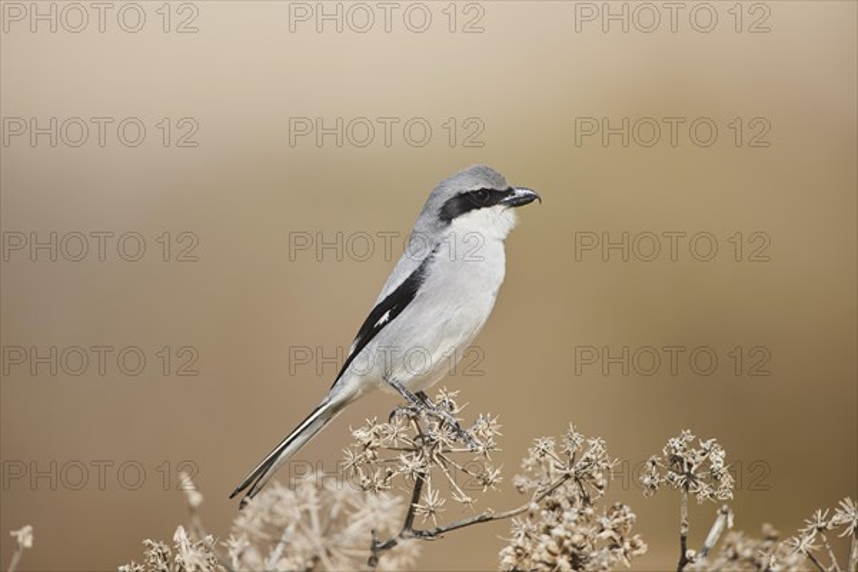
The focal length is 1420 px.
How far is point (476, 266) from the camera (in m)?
0.747
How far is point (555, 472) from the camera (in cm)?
49.0
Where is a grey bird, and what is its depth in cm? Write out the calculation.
Location: (422, 305)
Edge pixels: (242, 505), (511, 188)
Span in the image = sqrt((511 - 242)^2 + (505 - 188)^2) = 416 px
Real span ≈ 22.0 cm
Distance from the camera = focal length * real span / span in the image = 1420 * 22.0 / 416 = 75.1 cm
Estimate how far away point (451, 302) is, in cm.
73.6
